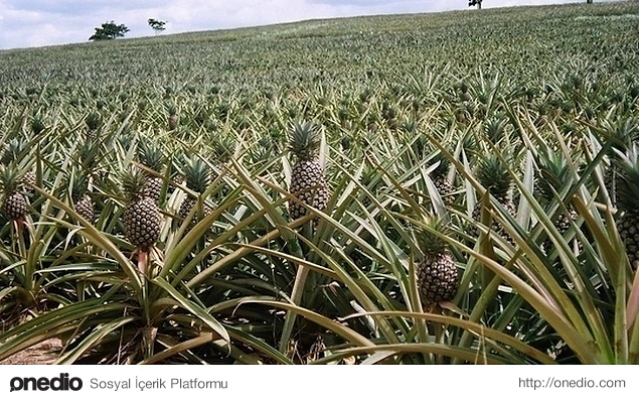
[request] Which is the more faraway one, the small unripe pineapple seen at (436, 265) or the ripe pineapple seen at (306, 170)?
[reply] The ripe pineapple
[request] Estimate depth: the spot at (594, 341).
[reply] About 2.31m
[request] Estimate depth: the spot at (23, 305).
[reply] About 3.50m
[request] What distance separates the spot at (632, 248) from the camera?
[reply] About 2.35m
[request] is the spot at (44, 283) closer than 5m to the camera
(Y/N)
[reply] Y
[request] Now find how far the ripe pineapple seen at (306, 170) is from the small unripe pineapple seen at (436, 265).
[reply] About 0.74m
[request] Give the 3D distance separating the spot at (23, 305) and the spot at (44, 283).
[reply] About 0.11m
